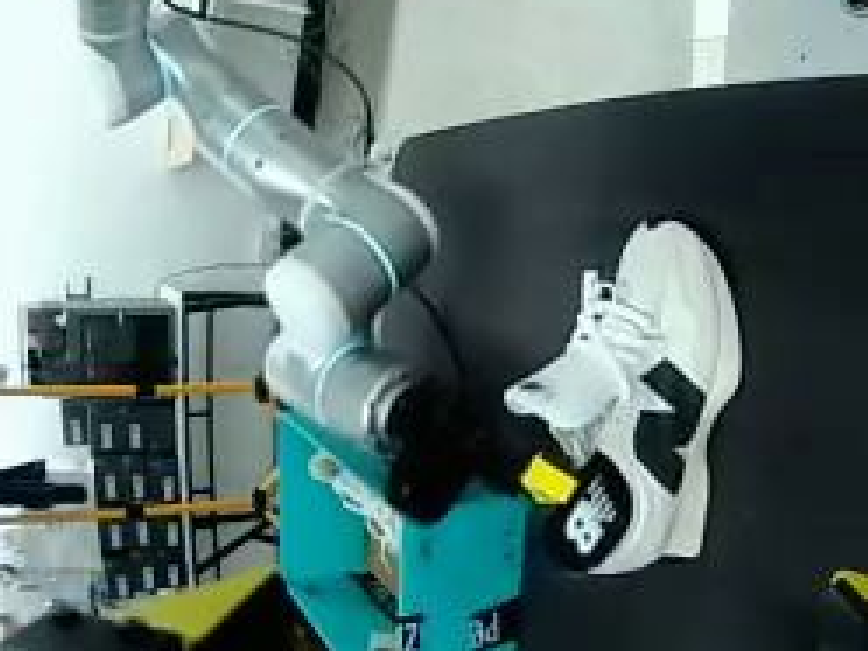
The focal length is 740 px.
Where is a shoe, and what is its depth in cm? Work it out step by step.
Location: (645, 376)
Opposite edges: (580, 569), (660, 221)
Apparent size = √((660 − 580)² + (569 − 221)²) = 357 px
Actual size ≈ 28.4 cm
Distance from the camera = focal length × actual size / apparent size = 740 × 28.4 / 357 = 58.9 cm
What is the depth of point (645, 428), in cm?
55.2
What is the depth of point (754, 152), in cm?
56.0
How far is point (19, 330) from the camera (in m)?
2.455
